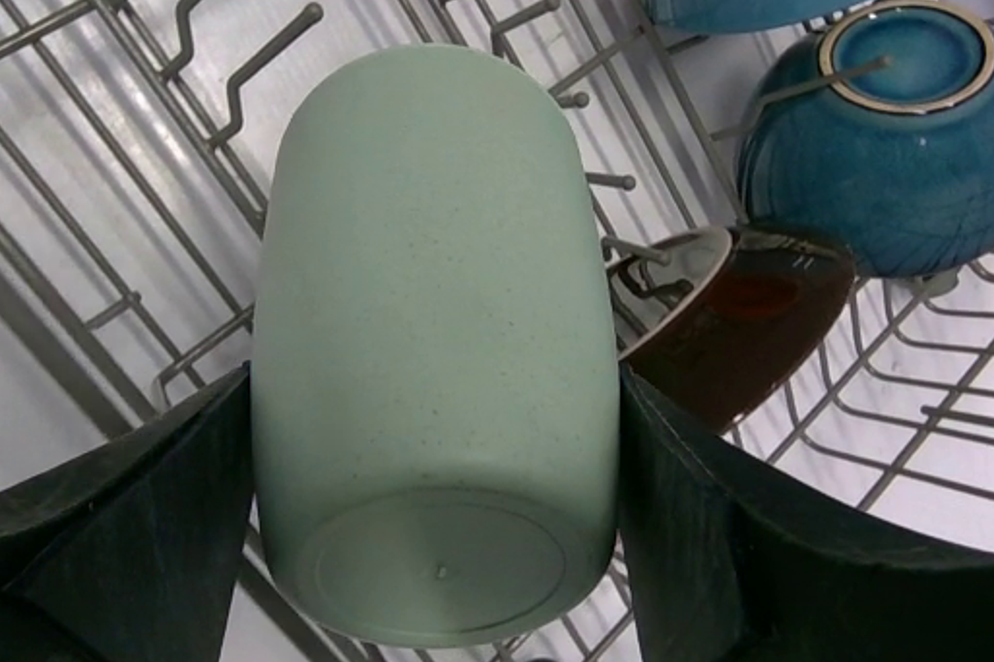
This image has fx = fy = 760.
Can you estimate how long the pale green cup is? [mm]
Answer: ~110 mm
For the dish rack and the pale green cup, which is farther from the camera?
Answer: the dish rack
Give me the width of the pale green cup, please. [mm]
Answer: ~60 mm
